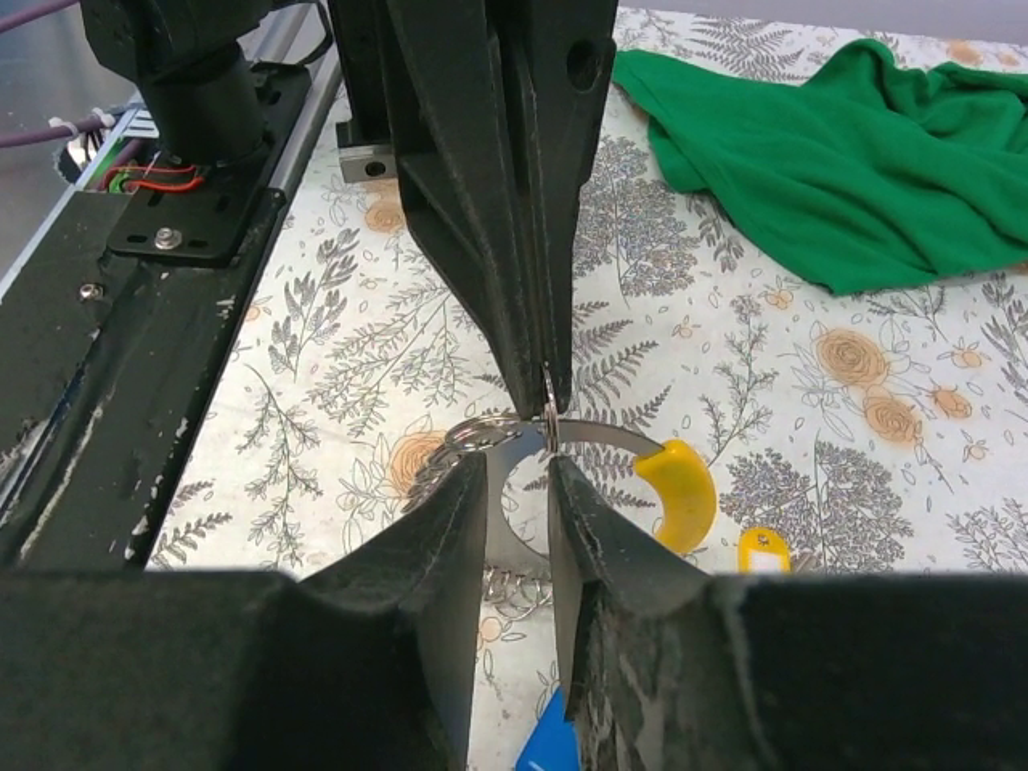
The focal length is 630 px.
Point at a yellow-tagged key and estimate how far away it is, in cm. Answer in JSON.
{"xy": [762, 546], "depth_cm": 28.0}
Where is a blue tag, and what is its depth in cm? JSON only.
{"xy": [548, 739], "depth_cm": 23.2}
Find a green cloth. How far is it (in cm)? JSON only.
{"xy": [876, 175], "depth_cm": 37.5}
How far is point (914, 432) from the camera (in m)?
0.320
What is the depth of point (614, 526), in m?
0.099
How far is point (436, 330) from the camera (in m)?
0.340
